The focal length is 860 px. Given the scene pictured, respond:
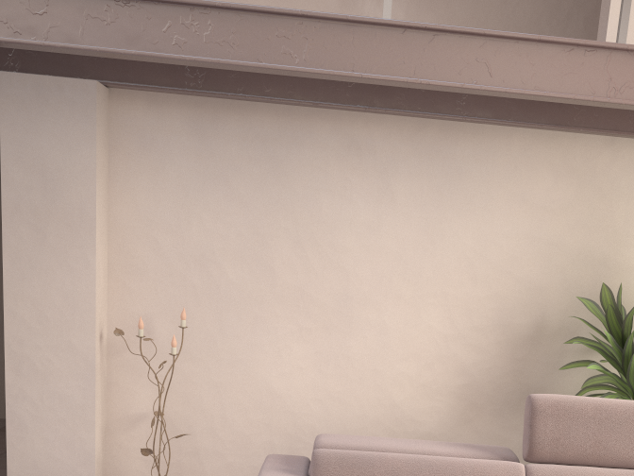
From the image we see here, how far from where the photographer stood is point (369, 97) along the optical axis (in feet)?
13.4

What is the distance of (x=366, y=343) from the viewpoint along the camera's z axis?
4067 millimetres

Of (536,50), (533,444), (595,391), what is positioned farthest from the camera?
(595,391)

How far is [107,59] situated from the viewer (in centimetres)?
412

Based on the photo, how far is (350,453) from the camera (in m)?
3.09

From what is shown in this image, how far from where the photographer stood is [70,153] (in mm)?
3947

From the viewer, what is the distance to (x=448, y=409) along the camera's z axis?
4.05 m

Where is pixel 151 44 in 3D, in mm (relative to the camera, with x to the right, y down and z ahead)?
(-584, -659, 3413)

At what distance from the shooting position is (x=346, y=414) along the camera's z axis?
13.3ft

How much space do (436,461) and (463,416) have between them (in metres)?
1.01

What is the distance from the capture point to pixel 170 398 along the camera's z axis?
4096mm

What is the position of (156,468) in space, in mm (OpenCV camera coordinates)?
(-789, 1097, 4091)

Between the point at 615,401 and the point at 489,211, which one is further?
the point at 489,211

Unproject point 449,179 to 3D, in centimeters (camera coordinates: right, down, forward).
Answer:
(61, -26, 407)

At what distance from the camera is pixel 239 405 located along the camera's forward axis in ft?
13.4

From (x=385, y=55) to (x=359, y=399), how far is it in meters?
1.55

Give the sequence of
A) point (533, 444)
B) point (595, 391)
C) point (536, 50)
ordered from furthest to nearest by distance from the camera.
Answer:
1. point (595, 391)
2. point (536, 50)
3. point (533, 444)

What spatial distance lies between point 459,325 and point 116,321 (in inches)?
63.3

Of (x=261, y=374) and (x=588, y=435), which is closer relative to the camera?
(x=588, y=435)

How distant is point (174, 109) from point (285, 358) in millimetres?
1194

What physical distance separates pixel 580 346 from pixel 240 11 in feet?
6.82

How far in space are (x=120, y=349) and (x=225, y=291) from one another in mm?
567

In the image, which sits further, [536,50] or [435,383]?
[435,383]
